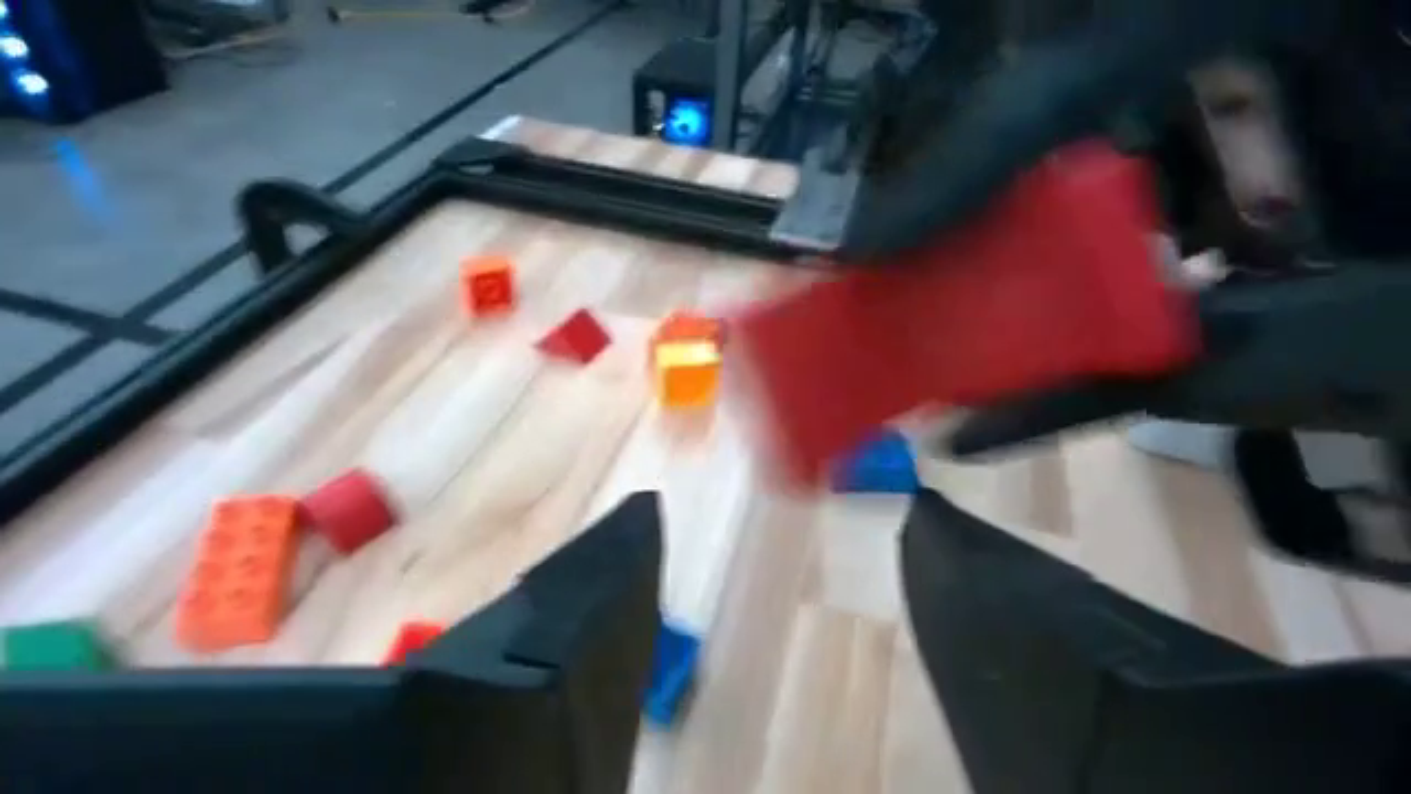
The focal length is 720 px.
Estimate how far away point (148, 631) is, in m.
0.293
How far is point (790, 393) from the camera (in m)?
0.114
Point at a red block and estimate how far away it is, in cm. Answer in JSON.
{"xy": [968, 298], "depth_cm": 10.7}
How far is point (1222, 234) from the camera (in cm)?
15.0
